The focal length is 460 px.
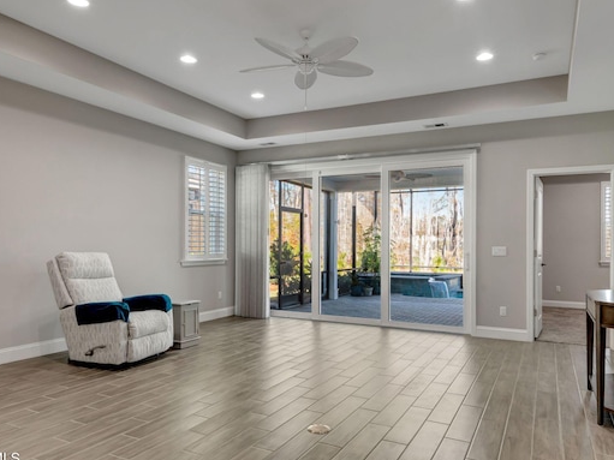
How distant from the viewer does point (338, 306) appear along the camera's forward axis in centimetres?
701

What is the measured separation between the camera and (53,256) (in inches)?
188

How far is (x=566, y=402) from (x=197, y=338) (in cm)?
370

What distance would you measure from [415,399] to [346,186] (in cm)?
403

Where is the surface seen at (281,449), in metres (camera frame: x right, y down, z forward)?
(-0.14, 1.24, 2.59)

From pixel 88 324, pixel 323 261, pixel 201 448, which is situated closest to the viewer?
pixel 201 448

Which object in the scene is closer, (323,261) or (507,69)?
(507,69)

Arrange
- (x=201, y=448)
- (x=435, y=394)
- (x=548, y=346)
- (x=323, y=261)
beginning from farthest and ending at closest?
(x=323, y=261), (x=548, y=346), (x=435, y=394), (x=201, y=448)

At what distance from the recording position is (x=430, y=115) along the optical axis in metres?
5.60

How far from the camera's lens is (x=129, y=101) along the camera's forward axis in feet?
16.4

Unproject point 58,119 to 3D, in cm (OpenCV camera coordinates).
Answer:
(-263, -117, 483)

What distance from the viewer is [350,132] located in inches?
251

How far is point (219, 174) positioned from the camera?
23.7 feet

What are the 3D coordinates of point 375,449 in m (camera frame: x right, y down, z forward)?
(0.39, 1.24, 2.59)

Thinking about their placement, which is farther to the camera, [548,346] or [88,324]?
[548,346]

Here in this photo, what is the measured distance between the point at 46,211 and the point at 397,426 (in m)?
4.00

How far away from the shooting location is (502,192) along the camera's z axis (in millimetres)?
5712

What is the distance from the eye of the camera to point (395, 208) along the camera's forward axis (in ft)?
21.1

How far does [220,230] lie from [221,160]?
43.8 inches

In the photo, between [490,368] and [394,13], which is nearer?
[394,13]

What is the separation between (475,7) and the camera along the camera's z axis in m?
3.50

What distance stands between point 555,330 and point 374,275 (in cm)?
254

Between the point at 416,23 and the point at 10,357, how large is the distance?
189 inches
